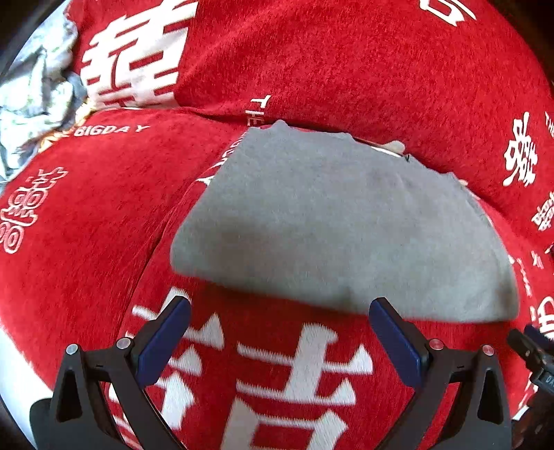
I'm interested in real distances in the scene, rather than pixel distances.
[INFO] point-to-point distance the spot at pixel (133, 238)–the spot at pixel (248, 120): 283 mm.
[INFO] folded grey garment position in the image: (339, 221)
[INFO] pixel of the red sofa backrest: (346, 62)
